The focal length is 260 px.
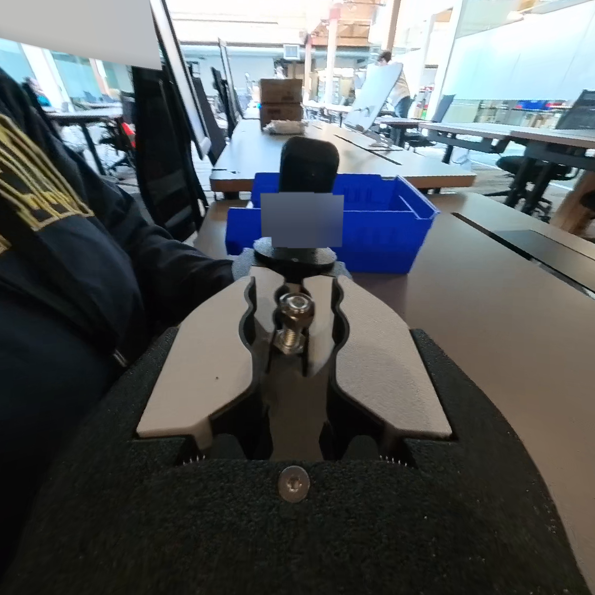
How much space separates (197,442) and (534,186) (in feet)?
9.09

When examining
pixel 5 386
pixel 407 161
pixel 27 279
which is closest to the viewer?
pixel 5 386

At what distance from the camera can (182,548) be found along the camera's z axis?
1.57 inches

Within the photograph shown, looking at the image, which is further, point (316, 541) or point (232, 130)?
point (232, 130)

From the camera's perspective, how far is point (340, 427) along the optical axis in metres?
0.07

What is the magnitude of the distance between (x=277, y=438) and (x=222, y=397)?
0.564 ft

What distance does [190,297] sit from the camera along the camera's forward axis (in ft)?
1.02

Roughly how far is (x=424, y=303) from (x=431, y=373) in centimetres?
31.8

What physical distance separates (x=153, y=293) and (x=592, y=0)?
5822mm

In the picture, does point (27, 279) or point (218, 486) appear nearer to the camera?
point (218, 486)

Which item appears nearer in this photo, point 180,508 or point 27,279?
point 180,508

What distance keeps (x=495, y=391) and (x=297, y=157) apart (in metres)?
0.28

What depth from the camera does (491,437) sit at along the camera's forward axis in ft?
0.19

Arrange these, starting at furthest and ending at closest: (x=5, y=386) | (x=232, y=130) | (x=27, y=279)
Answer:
1. (x=232, y=130)
2. (x=27, y=279)
3. (x=5, y=386)

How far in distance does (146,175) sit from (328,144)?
1.04 metres

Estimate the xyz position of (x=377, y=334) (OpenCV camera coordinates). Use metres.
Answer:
(0.027, 0.012, 0.089)

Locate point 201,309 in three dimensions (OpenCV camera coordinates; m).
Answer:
(-0.036, 0.005, 0.100)

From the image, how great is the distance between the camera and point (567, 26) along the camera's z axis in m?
3.46

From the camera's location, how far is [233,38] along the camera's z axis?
4.87m

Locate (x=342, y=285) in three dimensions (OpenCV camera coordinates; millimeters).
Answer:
(20, -5, 115)

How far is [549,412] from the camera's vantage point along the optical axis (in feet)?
0.78

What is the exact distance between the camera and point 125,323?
22.3 cm

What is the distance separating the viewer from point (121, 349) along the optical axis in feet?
0.70
